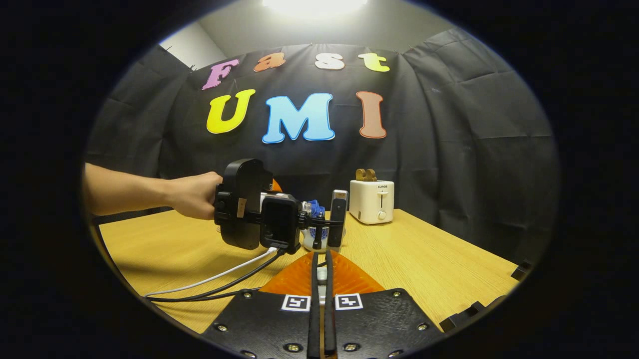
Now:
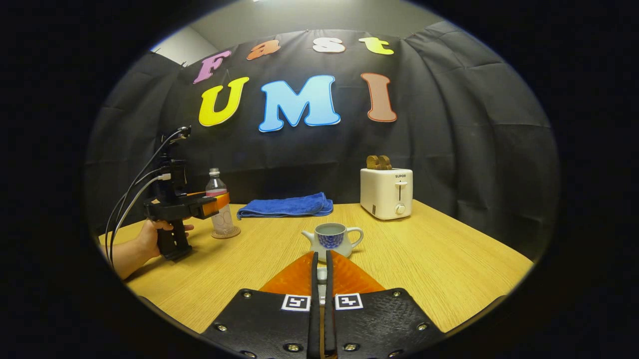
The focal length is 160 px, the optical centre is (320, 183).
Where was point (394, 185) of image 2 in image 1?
[376, 194]
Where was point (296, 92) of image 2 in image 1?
[297, 108]
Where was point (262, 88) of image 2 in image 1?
[267, 101]
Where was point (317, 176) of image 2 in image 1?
[311, 185]
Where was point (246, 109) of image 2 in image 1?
[251, 121]
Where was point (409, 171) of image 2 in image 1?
[391, 183]
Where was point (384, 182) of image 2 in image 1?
[368, 192]
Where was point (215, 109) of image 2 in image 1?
[223, 118]
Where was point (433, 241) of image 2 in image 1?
[408, 241]
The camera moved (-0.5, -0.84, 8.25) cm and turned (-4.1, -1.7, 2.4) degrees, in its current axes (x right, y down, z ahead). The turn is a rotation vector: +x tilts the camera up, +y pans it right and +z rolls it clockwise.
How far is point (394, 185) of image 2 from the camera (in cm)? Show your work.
In image 1: (376, 194)
Lens distortion: too large to triangulate
Depth by eye ≈ 41.5 cm
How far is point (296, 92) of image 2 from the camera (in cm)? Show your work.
In image 1: (297, 108)
Lens distortion: too large to triangulate
Depth by eye ≈ 60.6 cm
